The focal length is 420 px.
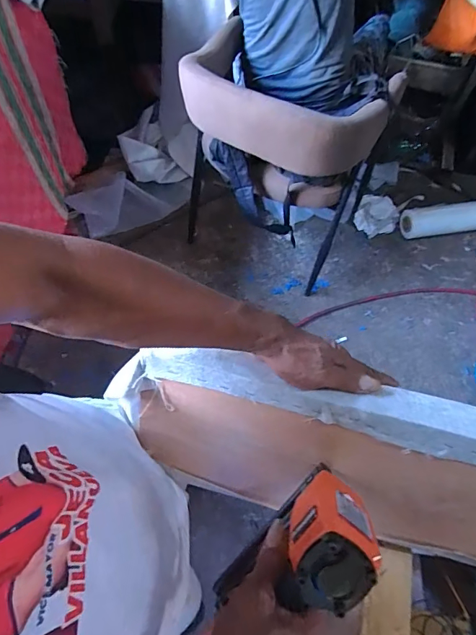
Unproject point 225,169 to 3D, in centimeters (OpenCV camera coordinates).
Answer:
(-3.3, -39.7, 110.1)

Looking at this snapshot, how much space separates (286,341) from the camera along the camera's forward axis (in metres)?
0.419

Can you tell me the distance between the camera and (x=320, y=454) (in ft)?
1.578

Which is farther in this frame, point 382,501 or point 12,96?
point 12,96

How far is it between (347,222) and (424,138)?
58.6 cm

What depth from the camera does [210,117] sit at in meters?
0.973

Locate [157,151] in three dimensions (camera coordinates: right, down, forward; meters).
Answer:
(-0.306, -0.637, 1.571)

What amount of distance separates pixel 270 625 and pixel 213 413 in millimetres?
199

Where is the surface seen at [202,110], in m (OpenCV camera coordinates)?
(-0.085, -0.495, 0.971)

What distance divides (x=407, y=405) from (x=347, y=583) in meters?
0.182

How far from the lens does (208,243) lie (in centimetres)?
155.4

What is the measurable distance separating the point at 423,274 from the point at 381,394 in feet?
3.877

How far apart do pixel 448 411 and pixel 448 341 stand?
1.057m

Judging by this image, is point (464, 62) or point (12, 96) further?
point (464, 62)

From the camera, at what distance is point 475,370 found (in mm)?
1338

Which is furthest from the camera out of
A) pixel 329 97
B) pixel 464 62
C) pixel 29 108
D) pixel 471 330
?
pixel 464 62

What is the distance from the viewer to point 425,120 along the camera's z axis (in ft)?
5.984

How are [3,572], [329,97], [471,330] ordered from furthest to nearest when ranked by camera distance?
[471,330] > [329,97] > [3,572]

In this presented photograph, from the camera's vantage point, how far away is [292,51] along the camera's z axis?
1.003 meters

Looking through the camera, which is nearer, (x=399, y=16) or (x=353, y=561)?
(x=353, y=561)

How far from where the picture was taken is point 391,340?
1.374 meters

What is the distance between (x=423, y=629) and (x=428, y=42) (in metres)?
1.406

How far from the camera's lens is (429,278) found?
57.80 inches
